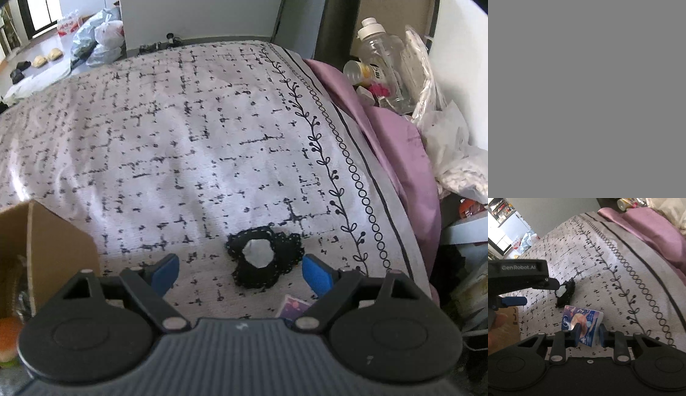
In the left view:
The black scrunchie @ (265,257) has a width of 60 mm.
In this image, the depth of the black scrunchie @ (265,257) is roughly 191 mm.
